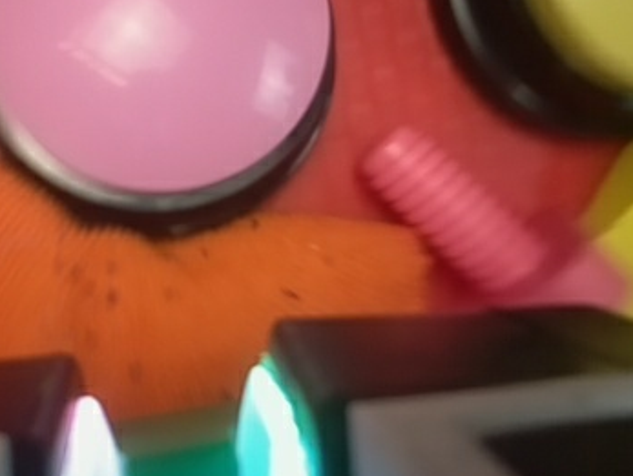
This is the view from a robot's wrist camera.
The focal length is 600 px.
**From where this photo was taken, how far away is point (10,121)?
Options: 54 mm | 107 mm**
107 mm

**Given point (192,278) and point (458,95), return the one farther from the camera.
Options: point (192,278) | point (458,95)**
point (458,95)

**Let me know how far beyond point (20,219) point (338,92) sits along the viewing direction.
Options: 41 mm | 62 mm | 93 mm | 140 mm**
41 mm

**Depth to point (338,66), please.
Options: 305 mm | 158 mm**
158 mm

